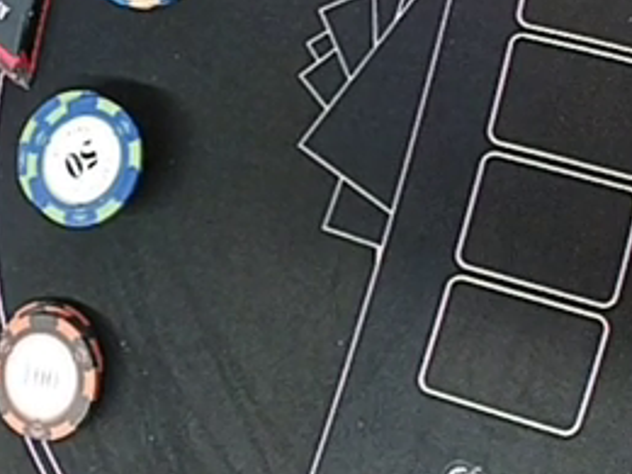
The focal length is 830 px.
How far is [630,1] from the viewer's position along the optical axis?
222mm

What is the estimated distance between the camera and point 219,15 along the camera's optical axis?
25.5cm

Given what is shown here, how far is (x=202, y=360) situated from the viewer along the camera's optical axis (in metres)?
0.243

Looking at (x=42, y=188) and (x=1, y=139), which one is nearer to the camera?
(x=42, y=188)

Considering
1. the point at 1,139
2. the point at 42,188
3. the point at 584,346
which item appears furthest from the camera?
the point at 1,139

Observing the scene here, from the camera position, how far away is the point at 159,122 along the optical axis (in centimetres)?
25.6

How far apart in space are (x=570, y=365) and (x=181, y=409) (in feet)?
0.370

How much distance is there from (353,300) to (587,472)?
81 mm

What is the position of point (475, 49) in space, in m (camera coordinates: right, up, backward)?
(0.046, 0.053, -0.232)

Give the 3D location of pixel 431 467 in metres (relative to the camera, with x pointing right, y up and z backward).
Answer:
(0.032, -0.063, -0.222)

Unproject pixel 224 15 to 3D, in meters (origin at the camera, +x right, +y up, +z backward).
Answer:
(-0.028, 0.069, -0.254)

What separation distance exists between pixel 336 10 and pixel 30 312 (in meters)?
0.135

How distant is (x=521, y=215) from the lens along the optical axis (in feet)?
0.734

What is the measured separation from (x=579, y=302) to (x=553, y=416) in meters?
0.031

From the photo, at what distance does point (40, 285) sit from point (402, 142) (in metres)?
0.124

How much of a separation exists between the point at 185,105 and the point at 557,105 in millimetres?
112

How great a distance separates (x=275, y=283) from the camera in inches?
9.43

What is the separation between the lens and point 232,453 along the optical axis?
237 mm

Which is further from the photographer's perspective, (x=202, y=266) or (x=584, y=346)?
(x=202, y=266)

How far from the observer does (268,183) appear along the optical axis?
0.801 feet

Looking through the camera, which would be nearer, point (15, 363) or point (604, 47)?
point (604, 47)

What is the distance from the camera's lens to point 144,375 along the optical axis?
24.7 cm

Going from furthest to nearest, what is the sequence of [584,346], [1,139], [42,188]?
[1,139]
[42,188]
[584,346]
